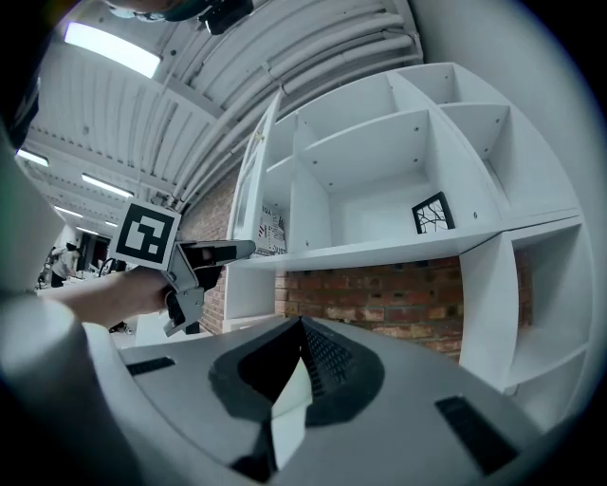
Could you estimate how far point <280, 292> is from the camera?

about 68.4 cm

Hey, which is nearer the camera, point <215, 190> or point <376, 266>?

point <376, 266>

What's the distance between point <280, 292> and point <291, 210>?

about 47.9 cm

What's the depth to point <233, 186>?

about 132.9 cm

